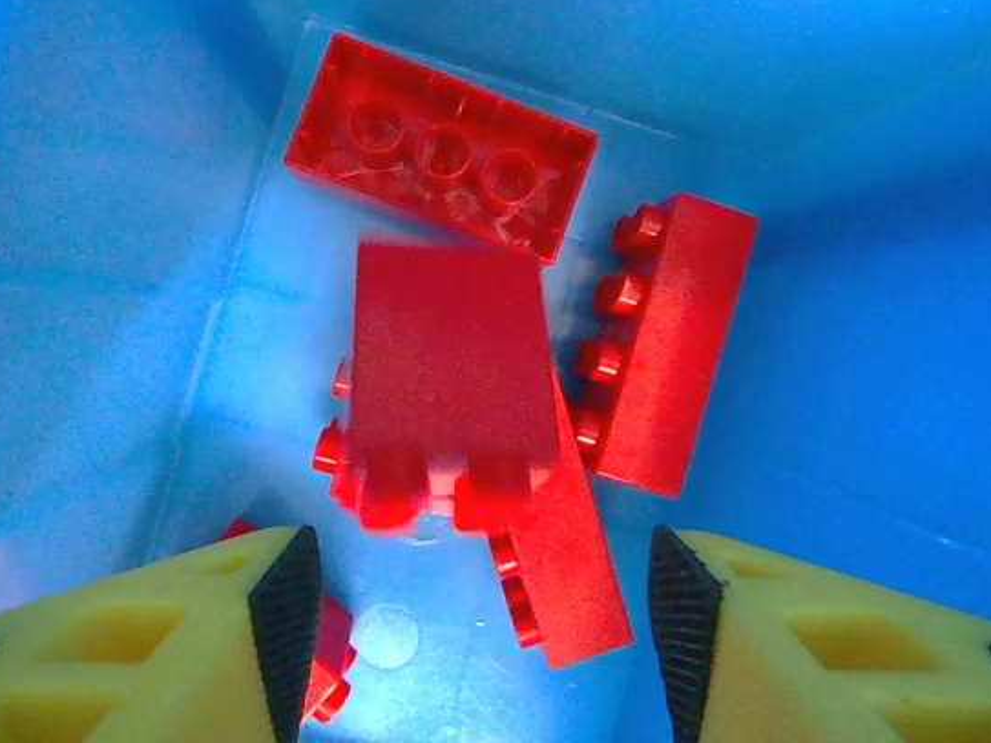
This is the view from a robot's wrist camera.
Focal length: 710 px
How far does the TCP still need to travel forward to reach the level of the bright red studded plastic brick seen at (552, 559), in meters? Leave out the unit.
0.042
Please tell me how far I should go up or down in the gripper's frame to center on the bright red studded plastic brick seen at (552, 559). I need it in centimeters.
4.3 down
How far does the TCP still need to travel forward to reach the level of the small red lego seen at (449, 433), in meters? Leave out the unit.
0.022
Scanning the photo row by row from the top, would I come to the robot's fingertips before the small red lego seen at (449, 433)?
no
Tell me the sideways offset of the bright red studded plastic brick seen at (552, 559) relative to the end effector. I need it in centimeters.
1.4 to the right
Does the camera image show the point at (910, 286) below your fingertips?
no
